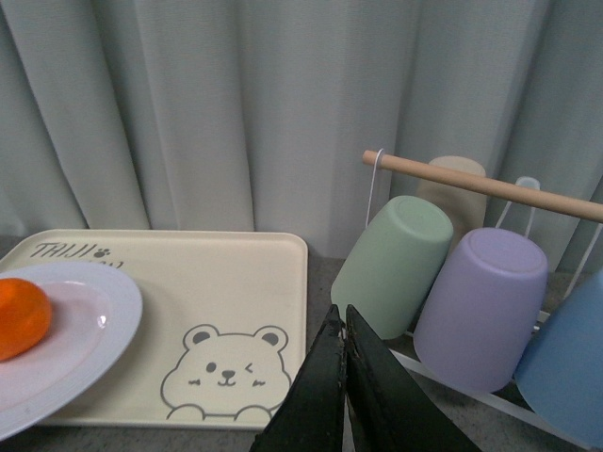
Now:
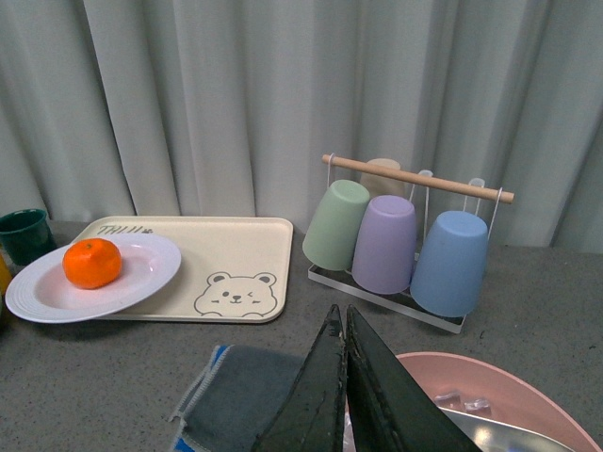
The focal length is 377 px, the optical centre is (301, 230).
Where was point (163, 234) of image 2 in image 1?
[122, 260]
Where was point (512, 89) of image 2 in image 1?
out of view
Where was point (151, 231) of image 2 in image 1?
[107, 252]
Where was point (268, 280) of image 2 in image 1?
[277, 339]
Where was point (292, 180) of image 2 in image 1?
[307, 183]
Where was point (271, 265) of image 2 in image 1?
[280, 311]
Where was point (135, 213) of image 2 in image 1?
[86, 225]
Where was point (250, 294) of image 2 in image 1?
[249, 367]
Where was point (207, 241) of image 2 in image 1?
[186, 270]
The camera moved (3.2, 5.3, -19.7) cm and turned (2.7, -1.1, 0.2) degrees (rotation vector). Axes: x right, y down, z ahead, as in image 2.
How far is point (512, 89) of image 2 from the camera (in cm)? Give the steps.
Same point in image 1: out of view, so can't triangulate
Depth by eye ≈ 54.8 cm
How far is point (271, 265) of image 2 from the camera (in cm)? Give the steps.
Same point in image 1: (280, 311)
Lens distortion: small
Corrected for the turn = (280, 311) rotated by (-2.7, 1.1, -0.2) degrees = (287, 330)
Shift in y = 330 − 265 = 65 px
Pixels from centre = 330 − 230 = 100 px
Depth = (focal length × move down − pixels from centre × move ahead) ÷ shift = (377 × 5.3 − 100 × (-19.7)) ÷ 65 = (1998.1 − (-1970)) ÷ 65 = 3968.1 ÷ 65 = 61.0 cm
